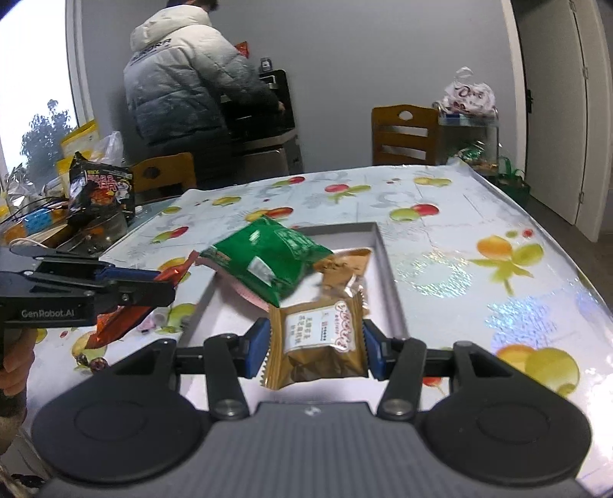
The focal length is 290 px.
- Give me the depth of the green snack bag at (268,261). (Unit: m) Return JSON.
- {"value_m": 0.288}
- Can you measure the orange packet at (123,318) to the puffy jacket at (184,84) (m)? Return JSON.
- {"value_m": 0.986}
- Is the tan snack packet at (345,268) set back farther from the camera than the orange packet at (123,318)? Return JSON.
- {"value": true}
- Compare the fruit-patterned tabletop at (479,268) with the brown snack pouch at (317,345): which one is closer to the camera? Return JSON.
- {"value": "brown snack pouch"}
